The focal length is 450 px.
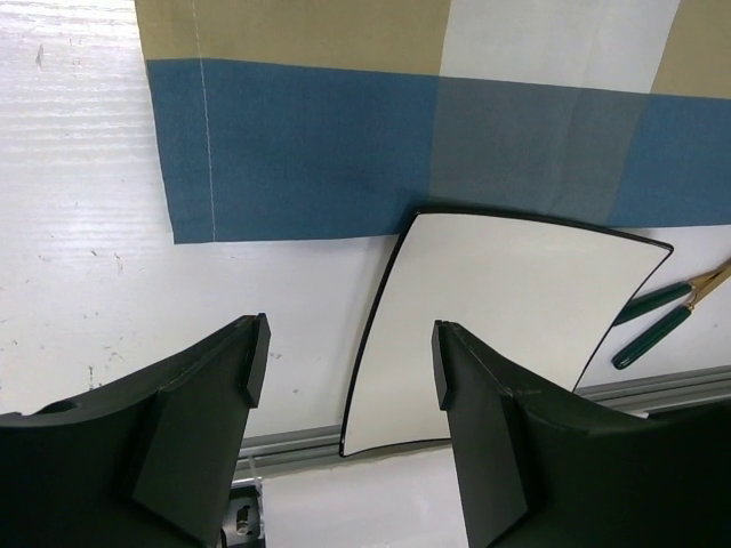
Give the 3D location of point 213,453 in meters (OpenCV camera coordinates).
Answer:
(-0.037, 0.042, 0.108)

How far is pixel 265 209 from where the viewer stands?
0.255 meters

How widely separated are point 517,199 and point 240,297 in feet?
0.621

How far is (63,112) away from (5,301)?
0.118m

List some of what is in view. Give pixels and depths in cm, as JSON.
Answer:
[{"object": "plate", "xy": [503, 308], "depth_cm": 35.1}]

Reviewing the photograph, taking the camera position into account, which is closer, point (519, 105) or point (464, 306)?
point (519, 105)

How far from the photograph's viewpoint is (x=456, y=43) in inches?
9.23

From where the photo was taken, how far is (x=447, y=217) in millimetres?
271

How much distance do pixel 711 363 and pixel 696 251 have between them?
17.5 centimetres

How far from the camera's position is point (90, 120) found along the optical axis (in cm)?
21.5

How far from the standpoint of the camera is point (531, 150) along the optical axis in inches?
10.79

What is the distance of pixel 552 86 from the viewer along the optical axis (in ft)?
0.846

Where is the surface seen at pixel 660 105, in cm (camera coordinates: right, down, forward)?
(18.6, -10.9, 27.9)

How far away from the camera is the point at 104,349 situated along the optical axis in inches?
11.15

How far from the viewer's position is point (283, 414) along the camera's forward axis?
35.3 centimetres

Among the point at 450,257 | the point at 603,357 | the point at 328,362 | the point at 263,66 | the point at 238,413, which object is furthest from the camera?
the point at 603,357

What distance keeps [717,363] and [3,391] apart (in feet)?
2.090

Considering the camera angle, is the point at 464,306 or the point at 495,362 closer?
the point at 495,362
